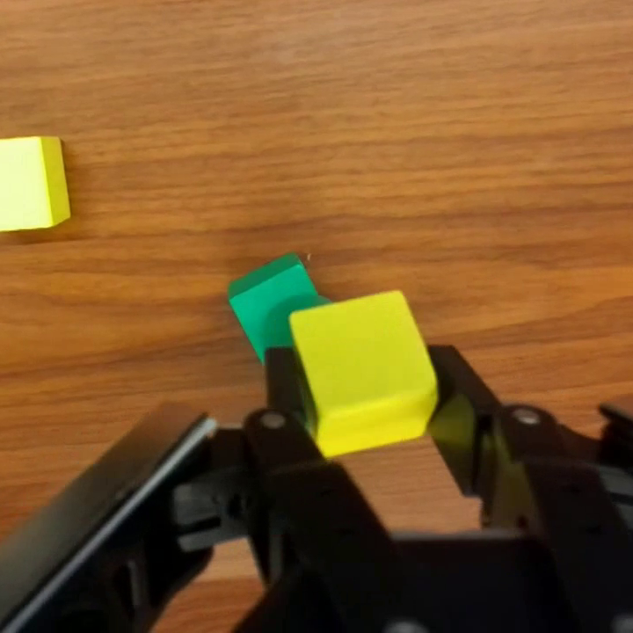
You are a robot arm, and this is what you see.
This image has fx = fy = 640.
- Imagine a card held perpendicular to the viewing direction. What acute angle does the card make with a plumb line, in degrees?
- Approx. 74°
